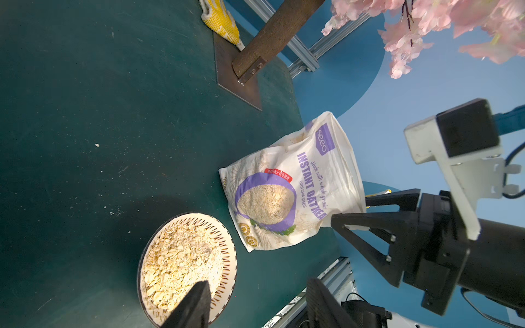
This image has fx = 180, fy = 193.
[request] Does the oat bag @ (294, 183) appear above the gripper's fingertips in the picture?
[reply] Yes
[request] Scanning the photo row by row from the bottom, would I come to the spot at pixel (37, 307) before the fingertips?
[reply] Yes
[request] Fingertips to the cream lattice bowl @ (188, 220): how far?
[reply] Approximately 149 millimetres
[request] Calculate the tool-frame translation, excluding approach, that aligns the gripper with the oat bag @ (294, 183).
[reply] 45 millimetres to the right, 24 millimetres down
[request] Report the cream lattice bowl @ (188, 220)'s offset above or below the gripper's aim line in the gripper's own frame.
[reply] 54 millimetres down
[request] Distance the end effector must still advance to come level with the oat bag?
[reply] Approximately 142 millimetres
